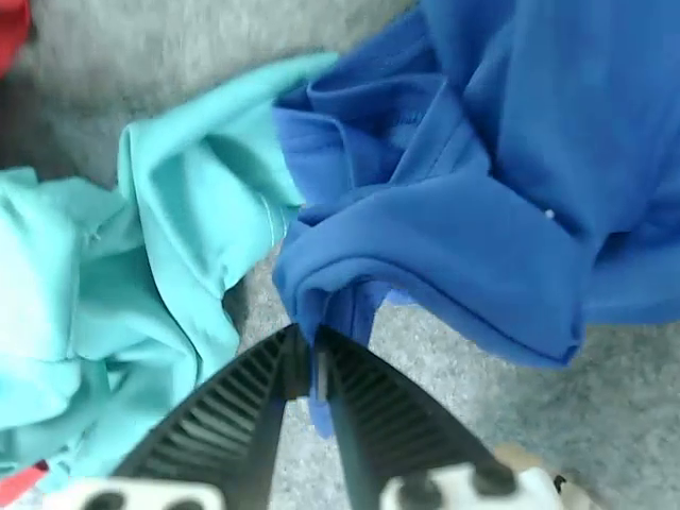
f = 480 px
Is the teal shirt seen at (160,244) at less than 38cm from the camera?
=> Yes
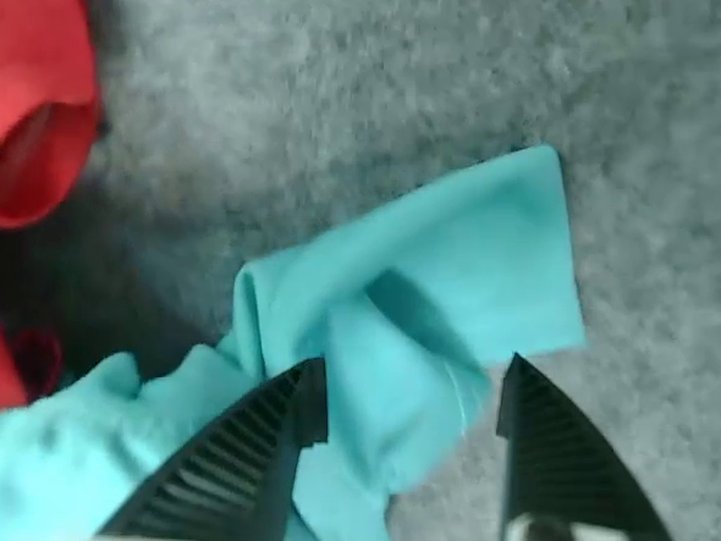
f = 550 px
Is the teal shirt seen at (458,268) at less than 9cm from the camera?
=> No
